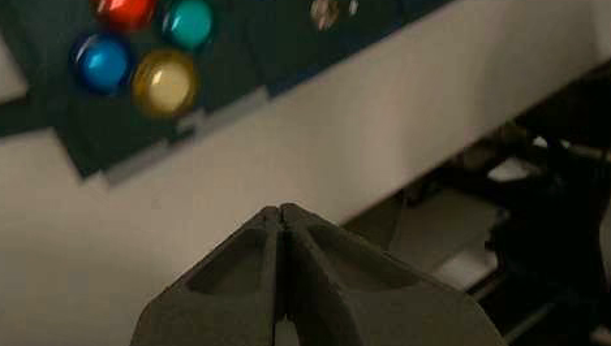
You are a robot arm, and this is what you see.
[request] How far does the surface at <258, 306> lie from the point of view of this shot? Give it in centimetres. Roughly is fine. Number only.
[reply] 9
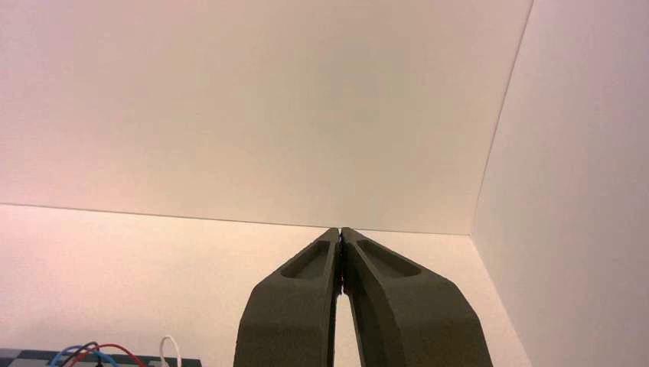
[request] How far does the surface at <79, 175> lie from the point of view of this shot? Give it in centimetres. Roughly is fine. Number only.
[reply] 67
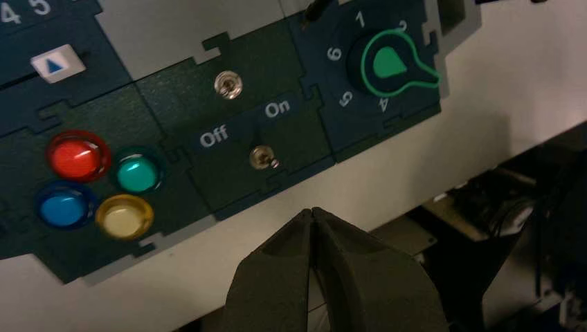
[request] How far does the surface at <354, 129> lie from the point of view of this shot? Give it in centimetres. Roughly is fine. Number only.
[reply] 23
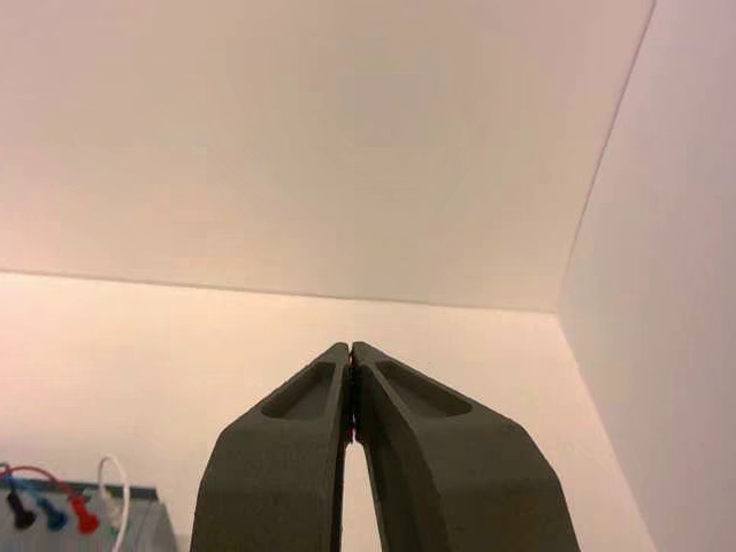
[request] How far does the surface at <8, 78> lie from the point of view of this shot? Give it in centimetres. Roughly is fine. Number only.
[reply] 52
